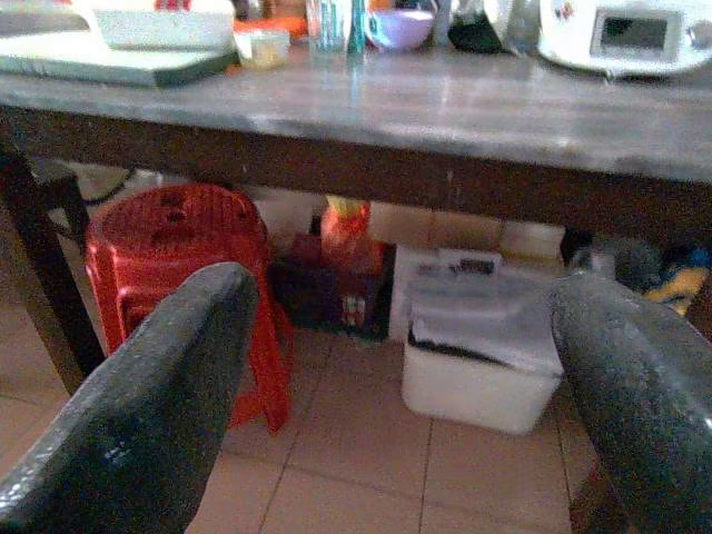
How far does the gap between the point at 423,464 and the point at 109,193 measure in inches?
35.92

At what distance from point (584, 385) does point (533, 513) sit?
86.6 centimetres

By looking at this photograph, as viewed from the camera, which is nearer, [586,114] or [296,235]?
[586,114]

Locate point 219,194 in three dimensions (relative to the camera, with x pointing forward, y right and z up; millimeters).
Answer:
(823, -247, 124)

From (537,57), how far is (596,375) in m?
0.842

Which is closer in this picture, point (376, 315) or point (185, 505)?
point (185, 505)

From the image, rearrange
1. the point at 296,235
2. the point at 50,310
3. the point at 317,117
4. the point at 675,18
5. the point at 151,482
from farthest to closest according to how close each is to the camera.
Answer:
the point at 296,235 → the point at 50,310 → the point at 675,18 → the point at 317,117 → the point at 151,482

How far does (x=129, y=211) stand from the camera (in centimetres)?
76.0

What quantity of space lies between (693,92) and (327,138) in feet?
1.635

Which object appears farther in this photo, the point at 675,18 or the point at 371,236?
the point at 371,236

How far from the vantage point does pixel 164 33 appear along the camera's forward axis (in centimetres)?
60.0

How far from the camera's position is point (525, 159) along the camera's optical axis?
1.294 ft

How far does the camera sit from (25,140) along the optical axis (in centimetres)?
55.5

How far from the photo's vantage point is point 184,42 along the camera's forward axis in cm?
61.2

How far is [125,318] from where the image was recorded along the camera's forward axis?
0.687 meters

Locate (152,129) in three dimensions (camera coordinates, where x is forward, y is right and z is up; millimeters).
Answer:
(493, -221, 145)

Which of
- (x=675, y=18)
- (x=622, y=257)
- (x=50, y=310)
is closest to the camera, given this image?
(x=675, y=18)

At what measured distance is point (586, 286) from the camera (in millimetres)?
92

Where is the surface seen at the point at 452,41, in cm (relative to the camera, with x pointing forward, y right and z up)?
(83.7, 18.0, 41.0)

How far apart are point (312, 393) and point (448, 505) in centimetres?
34.6

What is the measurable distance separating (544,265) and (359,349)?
454 mm

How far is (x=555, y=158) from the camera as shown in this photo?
38.8 centimetres

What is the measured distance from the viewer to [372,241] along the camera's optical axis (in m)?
1.025
